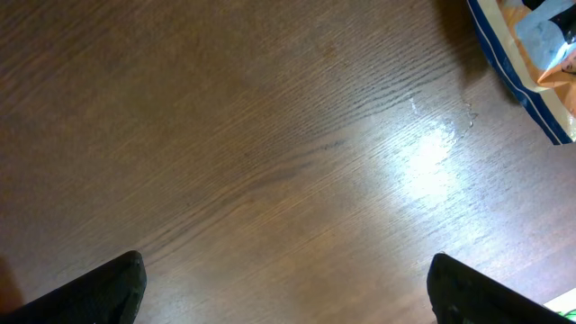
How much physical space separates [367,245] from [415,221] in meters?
0.056

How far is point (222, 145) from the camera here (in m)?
0.246

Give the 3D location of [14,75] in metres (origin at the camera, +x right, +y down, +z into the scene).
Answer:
(-0.192, -0.061, 0.205)

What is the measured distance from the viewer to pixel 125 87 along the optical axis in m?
0.218

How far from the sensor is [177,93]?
224 mm

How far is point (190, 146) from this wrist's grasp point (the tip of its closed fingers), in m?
0.173

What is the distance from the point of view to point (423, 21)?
0.228 meters

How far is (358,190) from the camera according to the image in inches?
11.09

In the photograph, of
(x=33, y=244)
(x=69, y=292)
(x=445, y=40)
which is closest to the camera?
(x=69, y=292)

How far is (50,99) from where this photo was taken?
21.4 cm

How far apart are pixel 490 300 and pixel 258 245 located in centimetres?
24.1

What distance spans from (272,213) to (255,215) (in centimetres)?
1.6

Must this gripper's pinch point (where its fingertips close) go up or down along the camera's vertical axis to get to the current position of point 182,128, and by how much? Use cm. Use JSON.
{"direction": "up", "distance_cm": 6.1}

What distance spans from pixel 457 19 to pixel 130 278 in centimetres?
27.7

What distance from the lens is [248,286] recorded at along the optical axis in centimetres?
31.1

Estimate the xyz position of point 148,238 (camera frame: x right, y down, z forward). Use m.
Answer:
(-0.128, 0.072, 0.271)

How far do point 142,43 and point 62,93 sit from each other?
0.234 feet

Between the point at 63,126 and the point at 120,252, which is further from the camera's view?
the point at 120,252

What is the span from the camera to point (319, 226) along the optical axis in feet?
0.959

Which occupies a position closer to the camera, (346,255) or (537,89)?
(537,89)

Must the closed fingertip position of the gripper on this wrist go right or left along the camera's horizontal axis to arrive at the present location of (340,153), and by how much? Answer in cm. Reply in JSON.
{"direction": "right", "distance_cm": 5.0}

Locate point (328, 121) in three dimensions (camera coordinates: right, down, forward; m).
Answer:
(0.036, -0.034, 0.250)

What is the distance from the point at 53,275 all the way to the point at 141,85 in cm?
20.8

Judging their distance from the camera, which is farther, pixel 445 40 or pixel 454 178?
pixel 454 178

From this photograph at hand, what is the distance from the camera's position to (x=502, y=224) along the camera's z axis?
0.326 metres

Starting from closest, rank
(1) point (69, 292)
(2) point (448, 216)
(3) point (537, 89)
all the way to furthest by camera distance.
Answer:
(1) point (69, 292) < (3) point (537, 89) < (2) point (448, 216)

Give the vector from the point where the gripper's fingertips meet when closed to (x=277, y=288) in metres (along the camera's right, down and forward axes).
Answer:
(-0.008, 0.104, 0.223)
